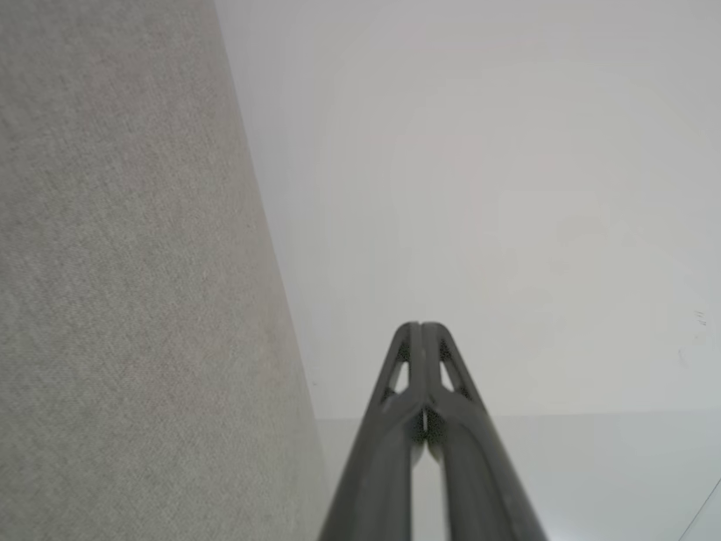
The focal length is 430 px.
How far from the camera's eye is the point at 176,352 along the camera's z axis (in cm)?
23.7

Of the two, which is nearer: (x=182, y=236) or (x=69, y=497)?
(x=69, y=497)

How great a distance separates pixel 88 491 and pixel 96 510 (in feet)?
0.036

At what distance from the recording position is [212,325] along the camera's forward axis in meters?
0.270

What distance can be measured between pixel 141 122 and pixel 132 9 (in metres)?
0.054

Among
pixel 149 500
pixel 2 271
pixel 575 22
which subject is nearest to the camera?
pixel 2 271

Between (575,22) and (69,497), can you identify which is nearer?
(69,497)

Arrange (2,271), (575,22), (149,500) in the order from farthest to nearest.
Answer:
(575,22) → (149,500) → (2,271)

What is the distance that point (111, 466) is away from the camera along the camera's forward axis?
197 mm

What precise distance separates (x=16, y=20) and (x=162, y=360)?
5.89 inches

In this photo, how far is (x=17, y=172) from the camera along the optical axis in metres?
0.162

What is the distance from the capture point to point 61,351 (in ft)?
0.581

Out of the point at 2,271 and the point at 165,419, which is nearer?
the point at 2,271

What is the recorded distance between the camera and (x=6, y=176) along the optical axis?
0.158 metres

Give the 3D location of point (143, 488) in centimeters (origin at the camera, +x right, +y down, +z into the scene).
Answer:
(-10.0, 10.2, 21.3)

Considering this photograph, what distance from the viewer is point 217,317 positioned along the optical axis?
0.907 feet

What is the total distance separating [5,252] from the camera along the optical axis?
158mm

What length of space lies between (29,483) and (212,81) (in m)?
0.233

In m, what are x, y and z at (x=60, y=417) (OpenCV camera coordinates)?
(-0.113, 0.056, 0.176)

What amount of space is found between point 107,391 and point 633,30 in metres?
0.542

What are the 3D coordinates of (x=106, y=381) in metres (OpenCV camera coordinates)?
(-0.106, 0.047, 0.195)

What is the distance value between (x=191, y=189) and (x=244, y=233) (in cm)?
6.3

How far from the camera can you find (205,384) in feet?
0.856
